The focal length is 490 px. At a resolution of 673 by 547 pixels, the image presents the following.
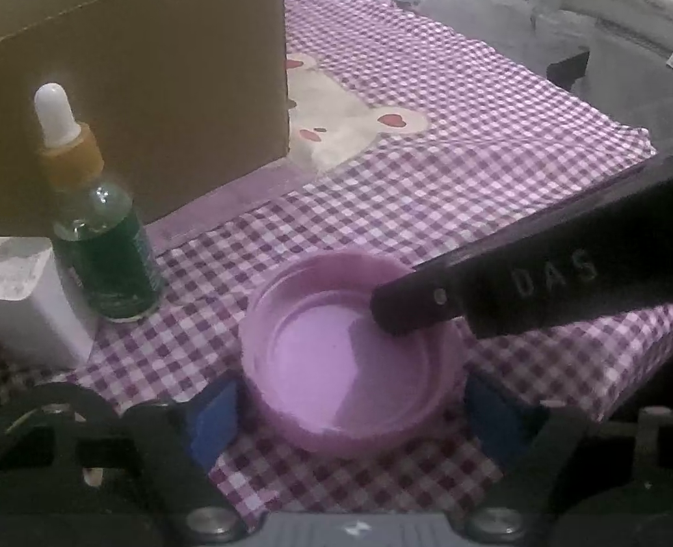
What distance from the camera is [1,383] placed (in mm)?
167

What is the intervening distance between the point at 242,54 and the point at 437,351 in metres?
0.160

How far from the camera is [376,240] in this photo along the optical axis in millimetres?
231

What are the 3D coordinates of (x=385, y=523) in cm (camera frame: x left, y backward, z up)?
(-0.7, -6.3, -3.5)

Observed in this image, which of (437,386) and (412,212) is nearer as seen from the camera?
(437,386)

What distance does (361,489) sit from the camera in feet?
0.478

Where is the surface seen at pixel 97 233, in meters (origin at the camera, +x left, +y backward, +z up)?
(0.085, -0.159, 0.014)

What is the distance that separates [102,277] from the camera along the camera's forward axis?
0.172 meters

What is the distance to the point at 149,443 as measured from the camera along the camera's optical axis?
0.086 m

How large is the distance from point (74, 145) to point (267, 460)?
122 mm

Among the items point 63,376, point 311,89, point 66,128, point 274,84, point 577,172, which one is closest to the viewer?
point 66,128

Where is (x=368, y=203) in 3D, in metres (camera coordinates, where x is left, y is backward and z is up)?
(-0.016, -0.249, 0.036)

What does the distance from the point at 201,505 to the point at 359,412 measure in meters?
0.086

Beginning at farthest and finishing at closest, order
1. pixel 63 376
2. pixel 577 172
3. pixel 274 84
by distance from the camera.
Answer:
1. pixel 577 172
2. pixel 274 84
3. pixel 63 376

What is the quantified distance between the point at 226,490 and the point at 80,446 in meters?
0.076

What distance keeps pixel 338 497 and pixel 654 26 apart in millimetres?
682

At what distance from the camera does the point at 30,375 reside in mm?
170

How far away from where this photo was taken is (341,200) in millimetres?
250

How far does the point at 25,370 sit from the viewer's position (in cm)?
17.1

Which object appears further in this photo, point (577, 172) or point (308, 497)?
point (577, 172)

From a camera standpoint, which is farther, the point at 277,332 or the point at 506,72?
the point at 506,72

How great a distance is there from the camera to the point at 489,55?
39.4cm

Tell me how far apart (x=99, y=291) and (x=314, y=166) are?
0.141 meters
